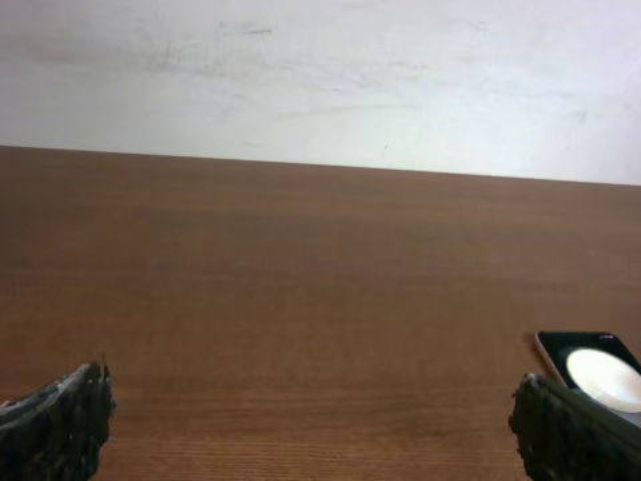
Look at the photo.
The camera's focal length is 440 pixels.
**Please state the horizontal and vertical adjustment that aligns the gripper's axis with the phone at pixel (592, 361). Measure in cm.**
It's 20.8 centimeters right and 15.7 centimeters down in the gripper's frame.

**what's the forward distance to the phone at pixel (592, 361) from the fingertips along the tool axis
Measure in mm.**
186 millimeters more.

